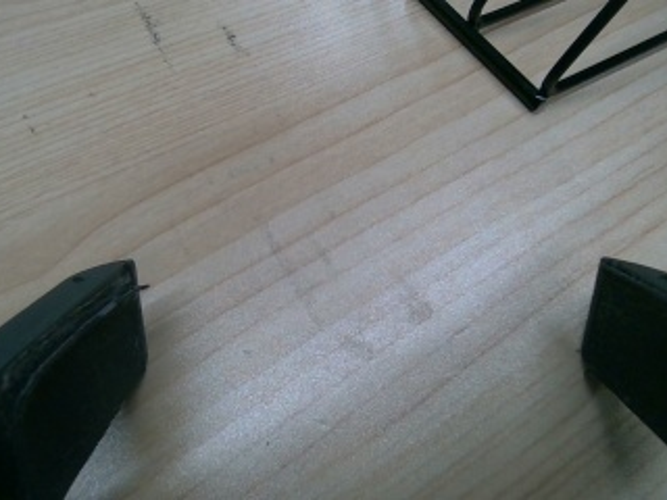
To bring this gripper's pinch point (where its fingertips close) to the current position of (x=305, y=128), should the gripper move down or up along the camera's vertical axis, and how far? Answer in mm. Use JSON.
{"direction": "up", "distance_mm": 45}

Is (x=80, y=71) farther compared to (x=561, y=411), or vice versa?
(x=80, y=71)

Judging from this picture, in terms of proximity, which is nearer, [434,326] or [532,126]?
[434,326]

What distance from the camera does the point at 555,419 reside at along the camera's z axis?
0.105 metres

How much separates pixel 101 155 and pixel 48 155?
0.015 metres

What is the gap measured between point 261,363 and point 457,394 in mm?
46

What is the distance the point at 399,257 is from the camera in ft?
0.394

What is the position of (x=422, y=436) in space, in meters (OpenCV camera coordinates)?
(0.020, 0.042, 0.102)

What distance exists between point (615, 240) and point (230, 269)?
0.105 metres

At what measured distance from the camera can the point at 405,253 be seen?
0.121m

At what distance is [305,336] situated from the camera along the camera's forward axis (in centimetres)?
11.1

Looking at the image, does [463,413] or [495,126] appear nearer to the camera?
[463,413]

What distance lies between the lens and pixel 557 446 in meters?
0.103

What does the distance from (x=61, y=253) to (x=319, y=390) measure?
0.252ft

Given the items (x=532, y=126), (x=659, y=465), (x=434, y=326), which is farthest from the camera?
(x=532, y=126)

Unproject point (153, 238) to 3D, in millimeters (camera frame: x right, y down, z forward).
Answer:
(-48, -3, 119)

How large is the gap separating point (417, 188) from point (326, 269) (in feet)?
0.118

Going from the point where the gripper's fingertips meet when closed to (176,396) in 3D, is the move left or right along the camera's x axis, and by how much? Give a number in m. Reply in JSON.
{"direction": "left", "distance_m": 0.042}

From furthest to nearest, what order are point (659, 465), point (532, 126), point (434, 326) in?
point (532, 126)
point (434, 326)
point (659, 465)

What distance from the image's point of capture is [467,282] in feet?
0.388

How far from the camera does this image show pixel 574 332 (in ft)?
0.377

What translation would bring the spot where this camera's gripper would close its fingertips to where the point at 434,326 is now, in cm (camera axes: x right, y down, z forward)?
(2.0, 1.1, -0.1)

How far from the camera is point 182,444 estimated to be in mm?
100

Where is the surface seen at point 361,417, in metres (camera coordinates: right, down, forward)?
(0.006, 0.038, 0.102)

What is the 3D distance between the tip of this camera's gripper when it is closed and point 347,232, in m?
0.015

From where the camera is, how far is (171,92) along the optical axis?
141mm
